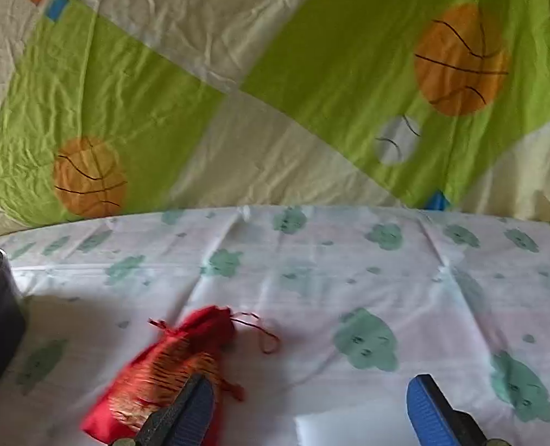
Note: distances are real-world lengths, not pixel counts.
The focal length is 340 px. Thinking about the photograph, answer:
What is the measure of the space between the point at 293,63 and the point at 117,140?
10.27 inches

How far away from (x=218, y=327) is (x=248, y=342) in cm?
2.7

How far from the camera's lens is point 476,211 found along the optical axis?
42.0cm

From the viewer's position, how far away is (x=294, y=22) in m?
0.353

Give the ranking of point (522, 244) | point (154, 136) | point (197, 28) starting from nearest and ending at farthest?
point (522, 244) < point (197, 28) < point (154, 136)

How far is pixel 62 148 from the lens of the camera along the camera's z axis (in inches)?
17.41

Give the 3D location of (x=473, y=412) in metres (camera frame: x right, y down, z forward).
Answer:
(0.114, 0.105, 0.144)

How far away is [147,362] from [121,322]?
105 millimetres

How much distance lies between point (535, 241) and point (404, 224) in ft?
0.594

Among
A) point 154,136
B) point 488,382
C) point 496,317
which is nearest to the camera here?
point 488,382

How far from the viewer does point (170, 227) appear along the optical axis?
1.464 ft

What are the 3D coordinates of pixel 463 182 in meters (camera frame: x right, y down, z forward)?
(0.257, -0.067, 0.409)

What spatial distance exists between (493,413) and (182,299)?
0.259 meters

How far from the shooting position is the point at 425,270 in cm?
29.3

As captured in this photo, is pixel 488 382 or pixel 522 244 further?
pixel 522 244

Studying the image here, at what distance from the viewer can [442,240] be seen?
347 mm

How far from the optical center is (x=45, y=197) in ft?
1.603

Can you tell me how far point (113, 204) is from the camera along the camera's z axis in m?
0.496

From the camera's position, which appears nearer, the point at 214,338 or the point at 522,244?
the point at 214,338

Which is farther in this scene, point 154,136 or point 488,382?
point 154,136

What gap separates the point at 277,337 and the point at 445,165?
33.2cm

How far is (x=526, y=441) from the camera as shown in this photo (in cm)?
11.5

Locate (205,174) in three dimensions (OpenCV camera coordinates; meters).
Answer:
(-0.099, -0.072, 0.469)
